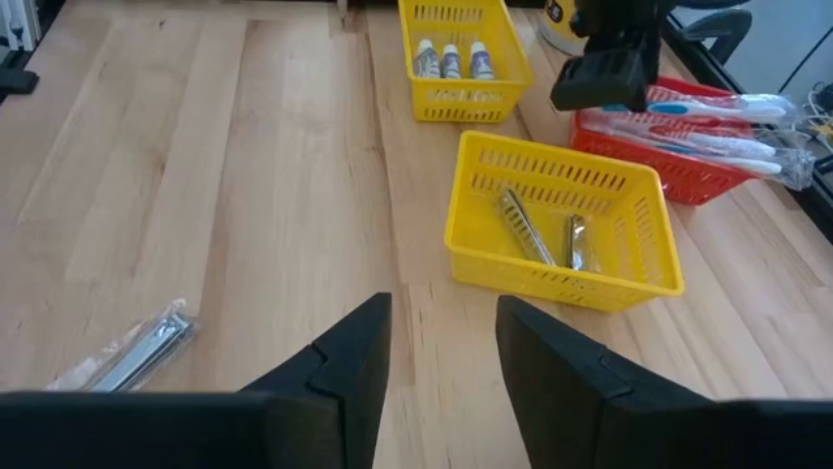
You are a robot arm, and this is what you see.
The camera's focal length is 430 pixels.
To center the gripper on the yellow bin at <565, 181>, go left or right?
Right!

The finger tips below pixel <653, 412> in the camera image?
No.

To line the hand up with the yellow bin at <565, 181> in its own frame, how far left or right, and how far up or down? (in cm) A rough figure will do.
It's 11 cm to the right and 2 cm down.

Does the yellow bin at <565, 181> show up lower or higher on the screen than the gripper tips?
In the photo, the yellow bin at <565, 181> appears higher than the gripper tips.

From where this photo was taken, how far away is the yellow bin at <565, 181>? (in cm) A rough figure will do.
I'd say 34 cm.

